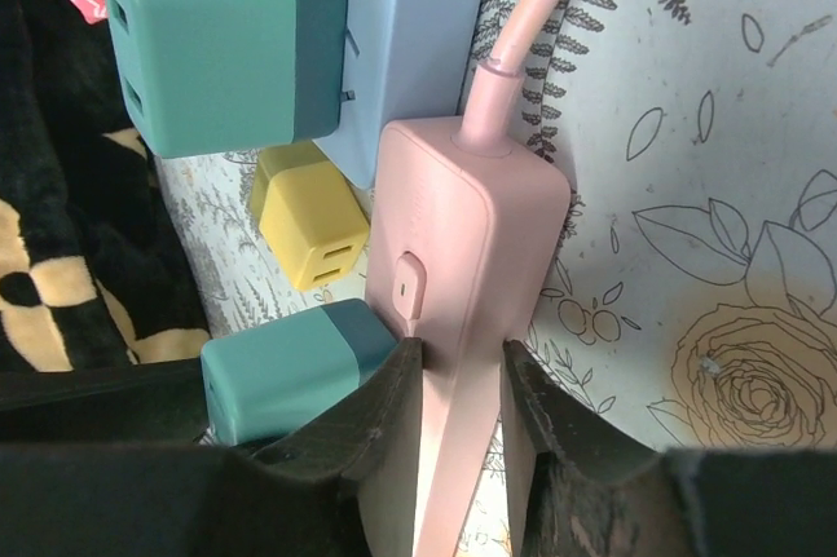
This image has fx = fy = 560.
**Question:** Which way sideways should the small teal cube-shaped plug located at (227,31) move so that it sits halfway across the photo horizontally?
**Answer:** right

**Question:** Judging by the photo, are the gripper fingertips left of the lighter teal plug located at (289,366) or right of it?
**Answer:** right

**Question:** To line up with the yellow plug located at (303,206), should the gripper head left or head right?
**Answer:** left

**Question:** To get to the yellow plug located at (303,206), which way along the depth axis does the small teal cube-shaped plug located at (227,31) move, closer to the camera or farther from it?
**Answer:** farther

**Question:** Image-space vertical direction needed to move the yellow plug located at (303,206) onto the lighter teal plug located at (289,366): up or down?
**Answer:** down

